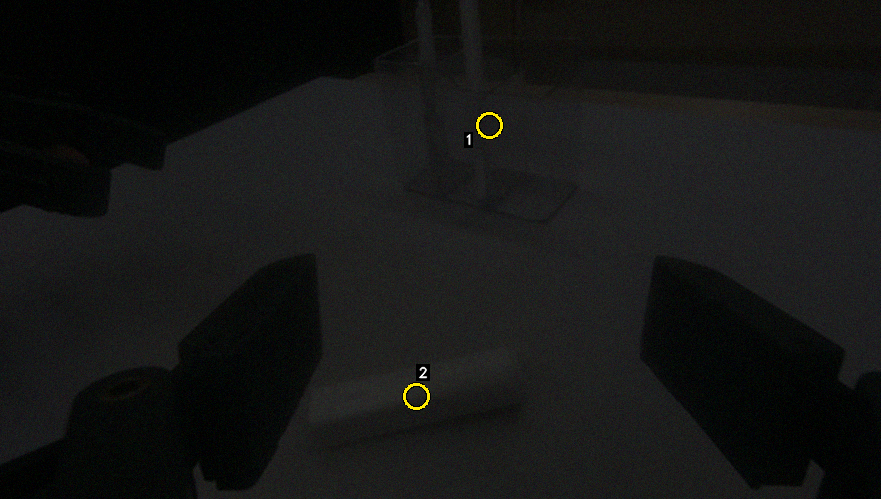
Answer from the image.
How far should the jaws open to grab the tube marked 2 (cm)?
2.4 cm

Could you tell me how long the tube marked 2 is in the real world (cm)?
8.7 cm

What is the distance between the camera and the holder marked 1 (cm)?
27.7 cm

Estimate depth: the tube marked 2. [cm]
18.2 cm

